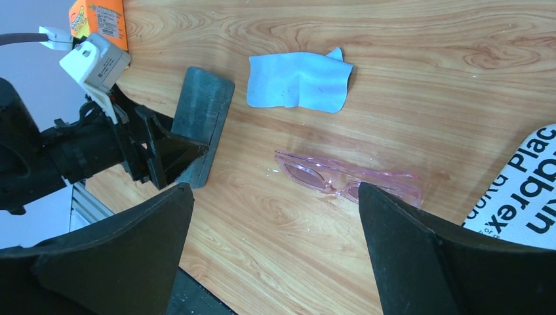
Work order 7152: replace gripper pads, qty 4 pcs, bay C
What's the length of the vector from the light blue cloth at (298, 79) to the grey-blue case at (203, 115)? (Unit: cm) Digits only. 13.4
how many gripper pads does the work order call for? It calls for 4 pcs.
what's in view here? A wooden table with a blue cloth, pink-purple glasses, a dark grey-blue case, an orange box, a printed black-and-white item and a second robot gripper.
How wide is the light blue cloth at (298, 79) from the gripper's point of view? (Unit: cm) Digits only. 5.8
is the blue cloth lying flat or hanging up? Lying flat
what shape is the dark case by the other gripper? Long with rounded corners
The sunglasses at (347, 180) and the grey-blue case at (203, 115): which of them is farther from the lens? grey-blue case
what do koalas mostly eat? Koalas mostly eat eucalyptus leaves.
